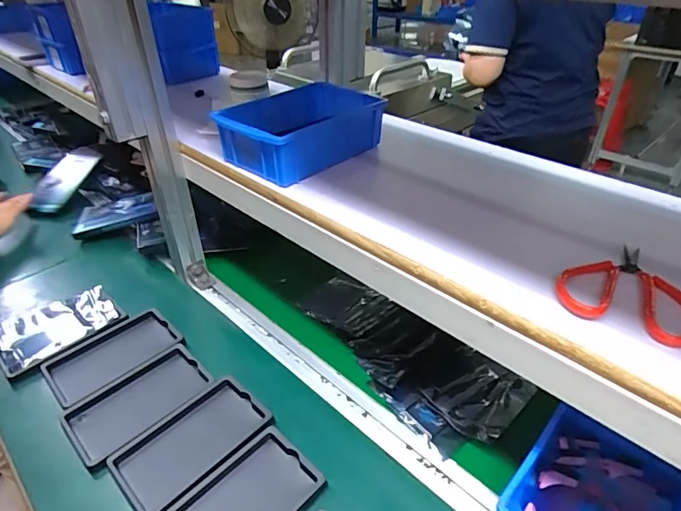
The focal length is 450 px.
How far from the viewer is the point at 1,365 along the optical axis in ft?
1.951

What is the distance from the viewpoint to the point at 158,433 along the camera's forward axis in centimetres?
52.0

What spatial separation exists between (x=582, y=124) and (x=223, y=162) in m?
1.045

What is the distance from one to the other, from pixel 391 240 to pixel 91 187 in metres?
0.795

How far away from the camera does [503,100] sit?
118.4cm

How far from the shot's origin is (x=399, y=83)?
141.3 cm

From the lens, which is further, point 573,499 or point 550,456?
point 550,456

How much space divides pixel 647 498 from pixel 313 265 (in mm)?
520

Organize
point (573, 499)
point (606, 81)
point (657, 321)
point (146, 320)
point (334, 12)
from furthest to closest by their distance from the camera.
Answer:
point (606, 81), point (334, 12), point (146, 320), point (573, 499), point (657, 321)

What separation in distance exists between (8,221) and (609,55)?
269.9 cm

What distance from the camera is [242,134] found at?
522 millimetres

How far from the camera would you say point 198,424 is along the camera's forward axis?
21.23 inches

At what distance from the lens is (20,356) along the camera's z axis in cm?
60.8

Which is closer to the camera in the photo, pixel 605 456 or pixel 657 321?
pixel 657 321

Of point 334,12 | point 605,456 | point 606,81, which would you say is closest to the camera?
point 605,456

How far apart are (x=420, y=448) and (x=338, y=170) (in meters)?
0.340

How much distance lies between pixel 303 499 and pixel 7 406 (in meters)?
0.394

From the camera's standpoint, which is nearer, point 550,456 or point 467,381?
point 550,456

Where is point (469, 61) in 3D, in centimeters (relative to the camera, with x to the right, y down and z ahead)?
(32.2, -48.2, 112.9)

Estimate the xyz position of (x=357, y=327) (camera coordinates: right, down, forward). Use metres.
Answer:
(0.024, 0.100, 0.634)

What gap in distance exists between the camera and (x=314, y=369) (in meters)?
0.605

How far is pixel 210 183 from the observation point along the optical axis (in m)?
0.613

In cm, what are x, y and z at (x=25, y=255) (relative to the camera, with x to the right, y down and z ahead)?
(-55.9, -0.1, 80.6)
